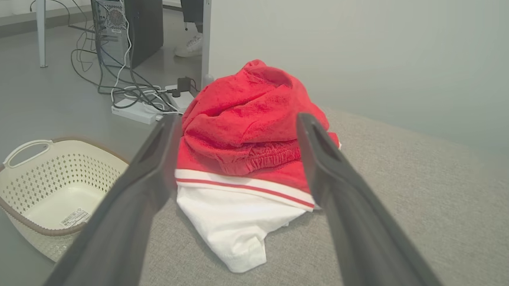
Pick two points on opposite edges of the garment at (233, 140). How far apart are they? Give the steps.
Real size ≈ 17.2 cm
Edge pixels: (195, 99), (300, 214)
Size in the image = sqrt((300 - 195)^2 + (214 - 99)^2) = 156 px
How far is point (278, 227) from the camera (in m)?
0.277
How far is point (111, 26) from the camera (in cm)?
143.3
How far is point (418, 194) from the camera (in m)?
0.335
